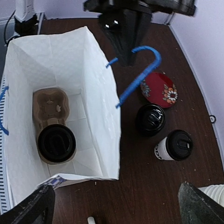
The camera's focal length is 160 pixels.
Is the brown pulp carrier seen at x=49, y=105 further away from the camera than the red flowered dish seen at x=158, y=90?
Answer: Nope
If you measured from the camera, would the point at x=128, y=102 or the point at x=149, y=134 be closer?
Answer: The point at x=149, y=134
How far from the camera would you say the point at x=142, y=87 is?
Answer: ~57.0 cm
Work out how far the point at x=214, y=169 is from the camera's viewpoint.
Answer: ~51.5 cm
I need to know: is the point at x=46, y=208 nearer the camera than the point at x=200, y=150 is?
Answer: Yep
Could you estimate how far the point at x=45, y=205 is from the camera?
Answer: ~8.1 cm
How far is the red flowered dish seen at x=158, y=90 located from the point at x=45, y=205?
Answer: ~57.2 cm
